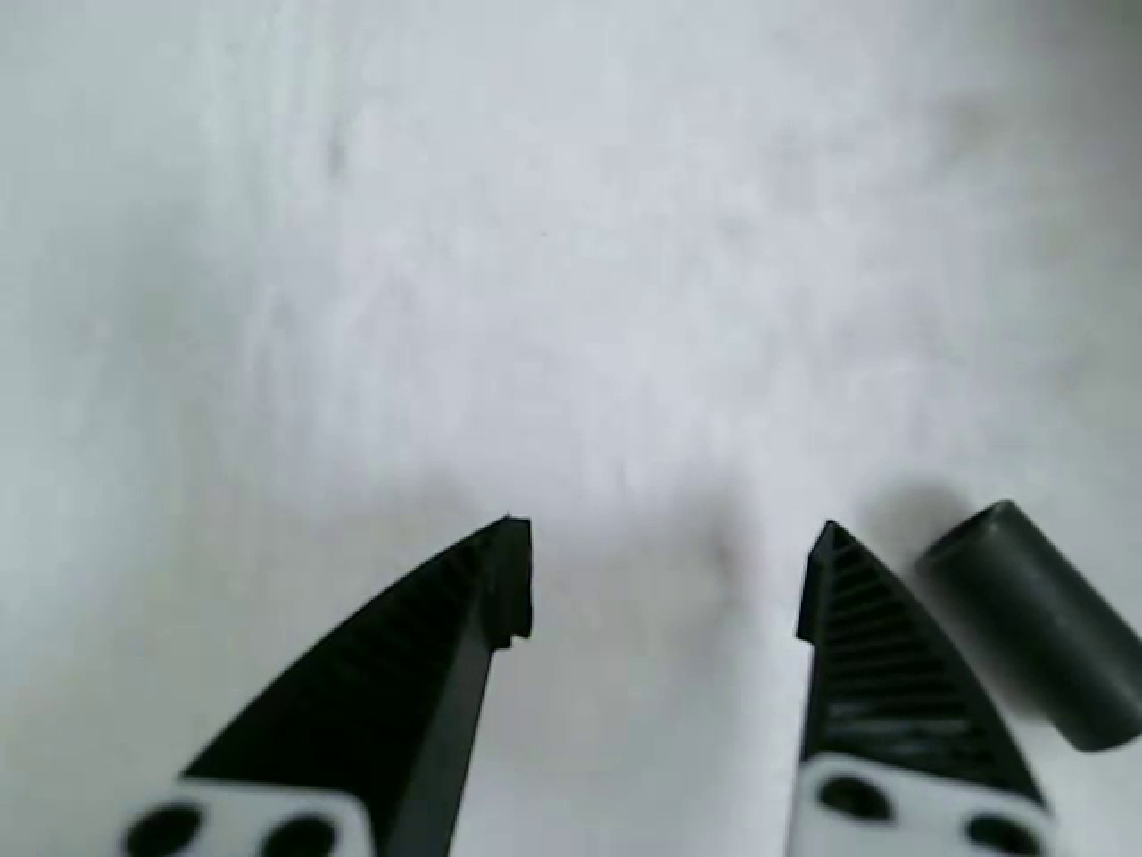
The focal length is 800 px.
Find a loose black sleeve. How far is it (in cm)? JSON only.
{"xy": [1039, 618], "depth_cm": 12.5}
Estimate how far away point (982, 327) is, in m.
0.143
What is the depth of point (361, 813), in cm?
7.3
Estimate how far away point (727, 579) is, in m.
0.140
